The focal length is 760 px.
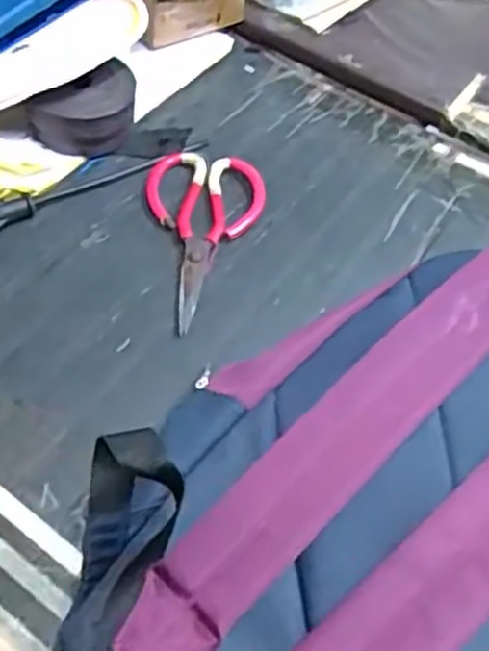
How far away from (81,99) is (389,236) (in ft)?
0.957

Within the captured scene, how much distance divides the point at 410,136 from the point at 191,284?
0.296 metres

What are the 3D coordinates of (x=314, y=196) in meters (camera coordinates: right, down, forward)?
(0.062, -0.117, 0.682)

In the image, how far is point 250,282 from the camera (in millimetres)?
616

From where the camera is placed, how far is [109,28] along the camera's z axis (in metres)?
0.687

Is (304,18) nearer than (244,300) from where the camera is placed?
No

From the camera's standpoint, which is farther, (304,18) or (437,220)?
(304,18)

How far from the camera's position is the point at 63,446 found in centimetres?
51.2

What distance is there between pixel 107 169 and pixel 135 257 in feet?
0.359

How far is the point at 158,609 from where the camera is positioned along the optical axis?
16.45 inches

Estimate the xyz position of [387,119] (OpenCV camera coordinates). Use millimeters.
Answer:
(142, -207, 760)

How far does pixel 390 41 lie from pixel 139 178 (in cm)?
32.6

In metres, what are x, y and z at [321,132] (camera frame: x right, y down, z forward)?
(0.075, -0.192, 0.746)

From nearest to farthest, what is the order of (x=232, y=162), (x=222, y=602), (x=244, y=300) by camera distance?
(x=222, y=602) < (x=244, y=300) < (x=232, y=162)

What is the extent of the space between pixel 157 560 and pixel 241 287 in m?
0.247

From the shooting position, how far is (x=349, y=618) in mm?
415

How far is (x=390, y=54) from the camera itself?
0.777 m

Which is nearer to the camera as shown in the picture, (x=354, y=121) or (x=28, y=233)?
(x=28, y=233)

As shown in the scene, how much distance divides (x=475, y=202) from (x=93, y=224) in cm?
34.8

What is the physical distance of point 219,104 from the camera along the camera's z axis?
736mm

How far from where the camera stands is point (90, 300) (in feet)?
1.923

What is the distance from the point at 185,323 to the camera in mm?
580

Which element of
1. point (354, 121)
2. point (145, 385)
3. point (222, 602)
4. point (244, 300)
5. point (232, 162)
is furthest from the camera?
point (354, 121)
